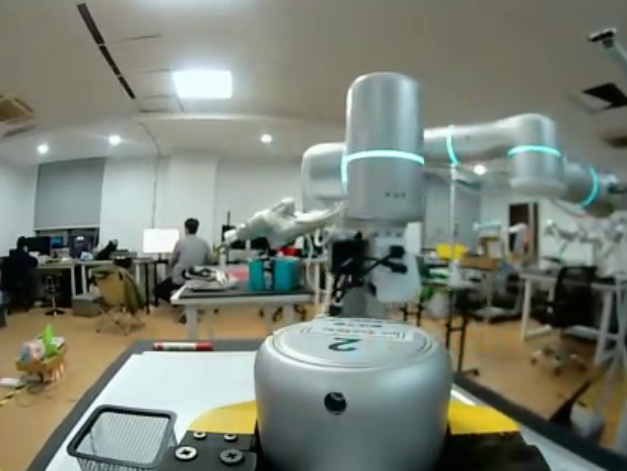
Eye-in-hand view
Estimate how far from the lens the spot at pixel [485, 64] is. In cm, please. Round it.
223 cm
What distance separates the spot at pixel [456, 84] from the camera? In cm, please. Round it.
269 cm
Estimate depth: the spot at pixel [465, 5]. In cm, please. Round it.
157 cm
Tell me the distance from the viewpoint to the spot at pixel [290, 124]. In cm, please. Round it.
408 cm
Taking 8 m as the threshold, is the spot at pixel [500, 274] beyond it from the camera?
No
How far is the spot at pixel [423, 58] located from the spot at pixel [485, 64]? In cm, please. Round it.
56 cm
